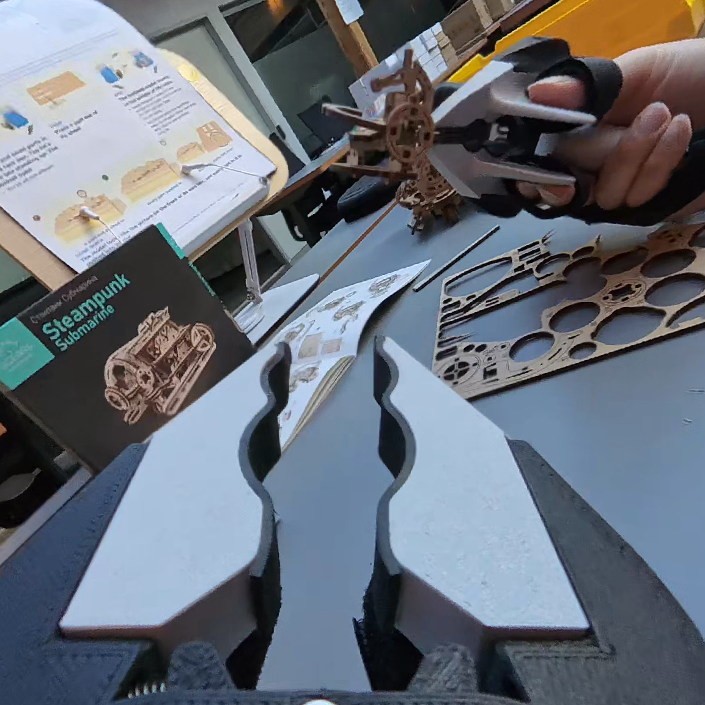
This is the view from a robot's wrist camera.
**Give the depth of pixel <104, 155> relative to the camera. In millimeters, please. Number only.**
545

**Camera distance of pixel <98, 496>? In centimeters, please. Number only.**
8.0

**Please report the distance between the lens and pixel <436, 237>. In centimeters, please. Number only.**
54.3

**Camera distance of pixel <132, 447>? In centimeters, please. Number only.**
9.2

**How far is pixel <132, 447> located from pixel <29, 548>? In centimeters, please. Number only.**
2.5

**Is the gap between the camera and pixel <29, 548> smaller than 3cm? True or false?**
false

